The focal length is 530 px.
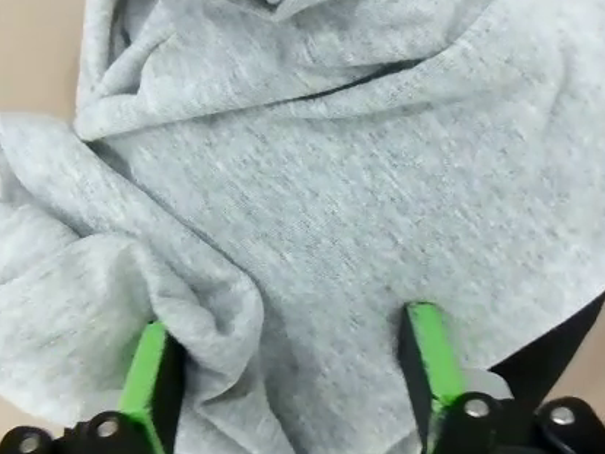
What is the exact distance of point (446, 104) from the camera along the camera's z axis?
0.11m

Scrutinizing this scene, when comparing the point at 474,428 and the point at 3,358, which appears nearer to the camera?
the point at 474,428

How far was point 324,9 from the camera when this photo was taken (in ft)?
0.34

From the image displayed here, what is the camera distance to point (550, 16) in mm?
104

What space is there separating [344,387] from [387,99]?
8.0cm

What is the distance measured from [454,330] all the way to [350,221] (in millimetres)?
41

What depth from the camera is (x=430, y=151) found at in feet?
0.38

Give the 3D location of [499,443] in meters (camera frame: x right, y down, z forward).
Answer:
(0.036, 0.040, 0.088)

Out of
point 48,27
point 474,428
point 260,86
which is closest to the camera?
point 474,428

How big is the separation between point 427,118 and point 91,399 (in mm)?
111

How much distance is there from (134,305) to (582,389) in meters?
0.27

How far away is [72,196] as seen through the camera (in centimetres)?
13.2

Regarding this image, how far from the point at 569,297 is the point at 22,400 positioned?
5.98 inches

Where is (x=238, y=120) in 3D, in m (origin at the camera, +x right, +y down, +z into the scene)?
(-0.015, -0.025, 0.123)

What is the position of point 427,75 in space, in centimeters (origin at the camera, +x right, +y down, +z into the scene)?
(2.6, -3.1, 10.5)

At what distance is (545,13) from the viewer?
0.10 metres

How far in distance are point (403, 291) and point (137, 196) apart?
0.235 feet

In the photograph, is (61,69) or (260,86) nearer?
(260,86)

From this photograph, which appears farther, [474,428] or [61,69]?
[61,69]

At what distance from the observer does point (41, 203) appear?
0.14 metres

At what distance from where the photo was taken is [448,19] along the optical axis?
0.331ft

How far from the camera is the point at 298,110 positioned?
116mm

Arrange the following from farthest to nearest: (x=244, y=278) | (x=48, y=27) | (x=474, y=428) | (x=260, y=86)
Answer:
(x=48, y=27) → (x=244, y=278) → (x=260, y=86) → (x=474, y=428)
